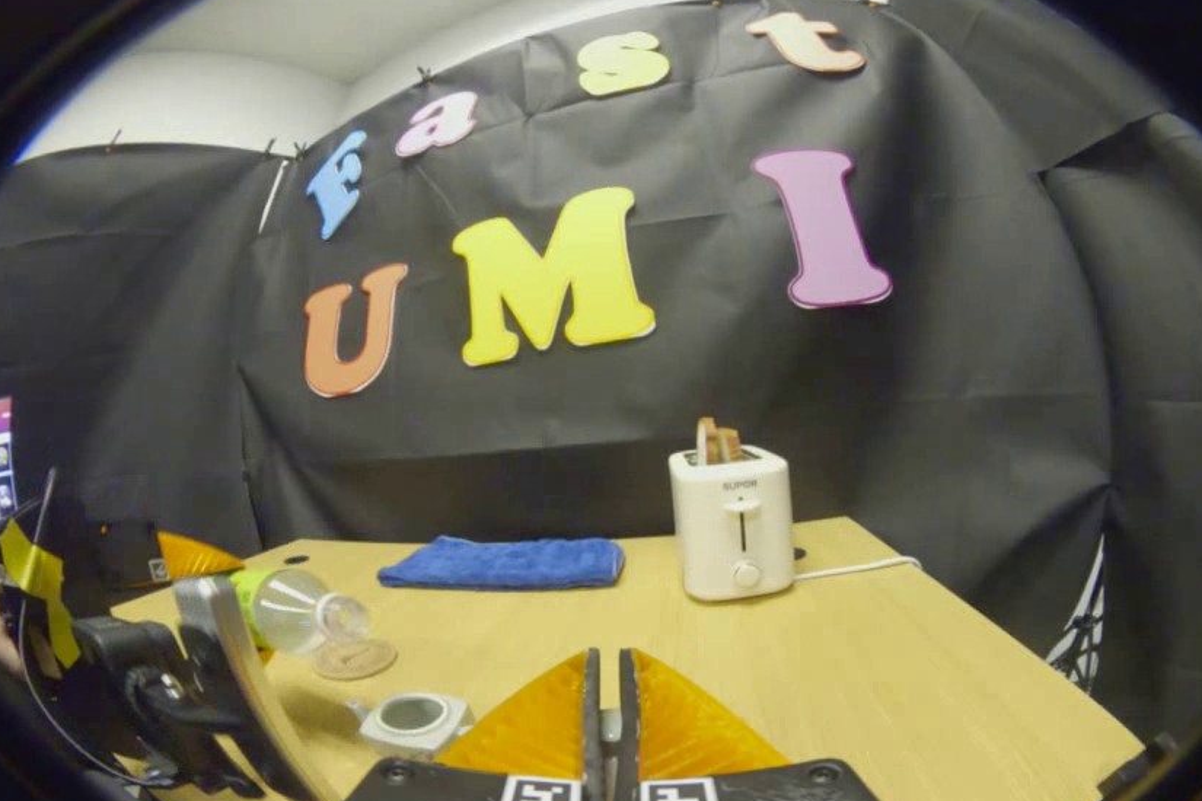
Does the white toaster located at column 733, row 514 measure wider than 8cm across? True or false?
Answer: True.
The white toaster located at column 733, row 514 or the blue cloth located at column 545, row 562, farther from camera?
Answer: The blue cloth is more distant.
